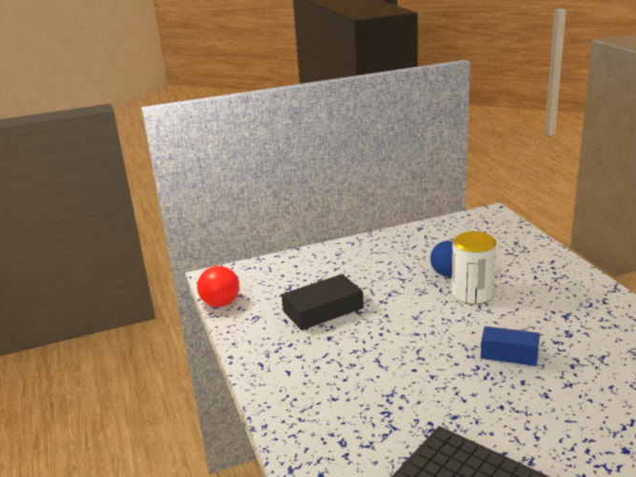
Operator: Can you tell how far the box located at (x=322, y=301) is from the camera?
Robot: 1.22 m
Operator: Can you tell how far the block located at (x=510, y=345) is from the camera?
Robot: 1.08 m
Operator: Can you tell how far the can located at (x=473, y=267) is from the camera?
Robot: 1.21 m
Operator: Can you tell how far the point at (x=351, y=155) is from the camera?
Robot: 1.63 m
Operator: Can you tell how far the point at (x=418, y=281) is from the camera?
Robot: 1.33 m
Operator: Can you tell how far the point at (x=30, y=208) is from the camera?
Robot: 2.24 m
